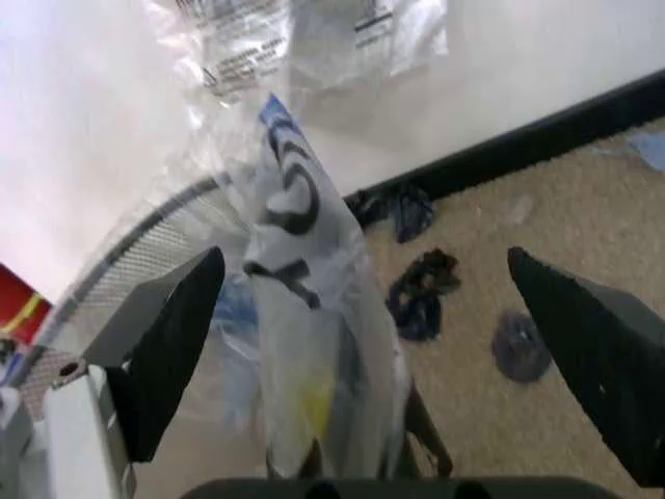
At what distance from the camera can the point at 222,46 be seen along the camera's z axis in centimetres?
34.5

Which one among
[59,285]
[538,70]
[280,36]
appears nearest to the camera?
[280,36]

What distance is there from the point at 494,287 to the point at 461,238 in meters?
0.073

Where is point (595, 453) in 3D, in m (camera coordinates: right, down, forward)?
(0.230, 0.129, 0.287)

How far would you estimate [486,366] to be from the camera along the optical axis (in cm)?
36.1

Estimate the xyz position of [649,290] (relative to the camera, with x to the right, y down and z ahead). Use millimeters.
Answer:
(318, 28, 330)

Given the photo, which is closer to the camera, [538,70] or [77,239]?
[538,70]

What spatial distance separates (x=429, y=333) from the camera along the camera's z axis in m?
0.408

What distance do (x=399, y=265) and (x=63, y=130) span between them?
52.3 centimetres

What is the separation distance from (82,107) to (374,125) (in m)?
0.416

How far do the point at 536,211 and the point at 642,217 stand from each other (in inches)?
3.97

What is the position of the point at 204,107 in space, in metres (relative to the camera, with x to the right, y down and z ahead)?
(-0.147, -0.129, 0.397)

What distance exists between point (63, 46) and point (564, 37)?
2.004 feet

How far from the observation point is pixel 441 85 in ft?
1.367

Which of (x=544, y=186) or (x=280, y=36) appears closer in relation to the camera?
(x=280, y=36)

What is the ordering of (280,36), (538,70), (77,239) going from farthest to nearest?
(77,239) > (538,70) > (280,36)

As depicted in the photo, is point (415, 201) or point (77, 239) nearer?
point (415, 201)

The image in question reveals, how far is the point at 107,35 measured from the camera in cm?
41.9

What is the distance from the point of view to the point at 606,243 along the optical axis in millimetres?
370

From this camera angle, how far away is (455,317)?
405 millimetres

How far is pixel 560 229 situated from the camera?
0.402 m

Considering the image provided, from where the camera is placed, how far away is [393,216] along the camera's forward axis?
50.8 cm

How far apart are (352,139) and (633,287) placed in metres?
0.339
